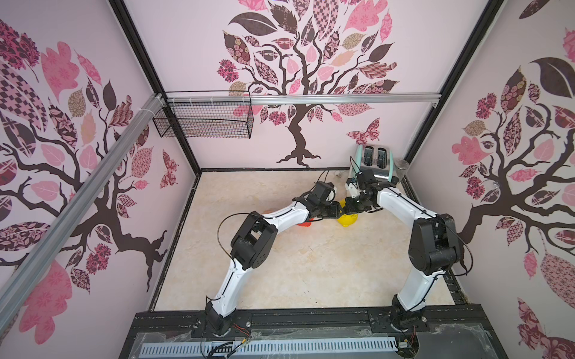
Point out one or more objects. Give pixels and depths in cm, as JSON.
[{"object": "white slotted cable duct", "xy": [373, 345], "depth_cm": 71.4}, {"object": "glass jar behind toaster", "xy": [400, 167], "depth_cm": 104.4}, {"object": "black base frame", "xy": [469, 333], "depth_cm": 73.5}, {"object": "black wire basket", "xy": [170, 119], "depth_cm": 99.2}]
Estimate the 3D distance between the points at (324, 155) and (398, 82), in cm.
49.3
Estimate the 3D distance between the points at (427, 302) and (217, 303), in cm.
73.9
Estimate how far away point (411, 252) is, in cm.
54.4
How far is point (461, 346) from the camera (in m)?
0.726
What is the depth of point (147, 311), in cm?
81.9
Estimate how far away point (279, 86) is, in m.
0.920
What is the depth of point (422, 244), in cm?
50.0
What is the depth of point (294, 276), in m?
0.861
